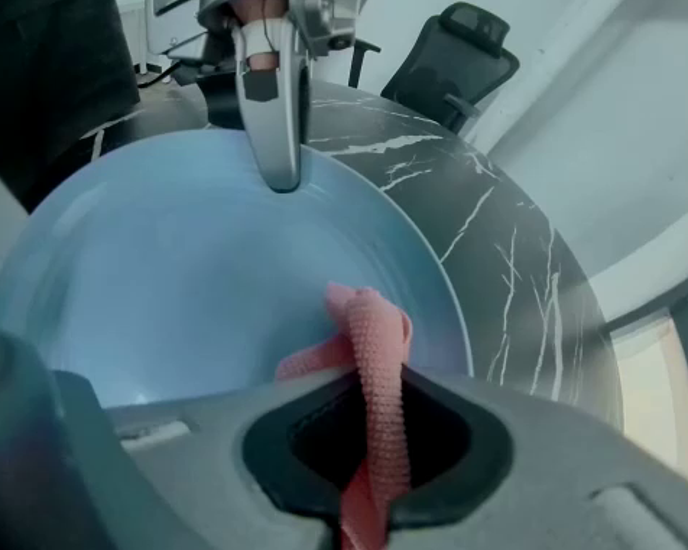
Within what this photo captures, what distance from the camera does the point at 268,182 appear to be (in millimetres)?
140

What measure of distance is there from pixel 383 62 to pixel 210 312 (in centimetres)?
138.0

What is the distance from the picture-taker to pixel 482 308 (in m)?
0.167

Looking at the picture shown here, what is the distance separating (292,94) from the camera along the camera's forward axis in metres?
0.101

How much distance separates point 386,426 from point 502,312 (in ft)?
0.542

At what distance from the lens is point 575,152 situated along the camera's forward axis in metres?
0.496

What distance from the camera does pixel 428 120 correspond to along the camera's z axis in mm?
369

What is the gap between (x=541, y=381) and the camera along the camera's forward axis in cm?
14.5

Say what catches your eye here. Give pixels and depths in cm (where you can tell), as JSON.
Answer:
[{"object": "plate", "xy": [181, 300]}, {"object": "cloth", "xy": [372, 364], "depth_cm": 8.8}]

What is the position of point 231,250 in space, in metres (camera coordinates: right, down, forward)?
(-0.069, -0.014, 0.129)

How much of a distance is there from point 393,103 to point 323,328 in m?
0.456

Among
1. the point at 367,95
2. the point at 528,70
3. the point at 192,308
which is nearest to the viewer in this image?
the point at 192,308

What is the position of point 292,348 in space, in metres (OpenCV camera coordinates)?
(-0.028, 0.039, 0.115)

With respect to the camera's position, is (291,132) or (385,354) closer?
(385,354)

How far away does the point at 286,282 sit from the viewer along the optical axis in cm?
13.1

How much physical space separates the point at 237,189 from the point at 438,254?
0.562 feet

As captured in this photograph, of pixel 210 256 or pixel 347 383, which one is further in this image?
pixel 210 256

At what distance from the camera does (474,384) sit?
0.072 m
